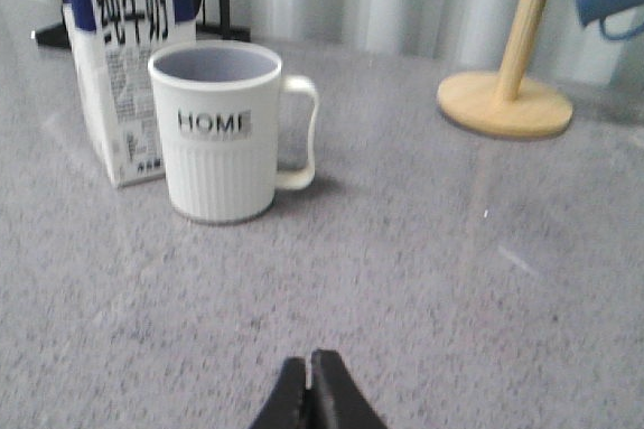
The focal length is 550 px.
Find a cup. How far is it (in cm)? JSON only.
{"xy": [222, 136], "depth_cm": 31.9}
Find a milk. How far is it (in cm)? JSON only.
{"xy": [128, 83], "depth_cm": 35.8}
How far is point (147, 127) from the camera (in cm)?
38.2
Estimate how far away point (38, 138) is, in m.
0.474
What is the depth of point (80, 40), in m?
0.333
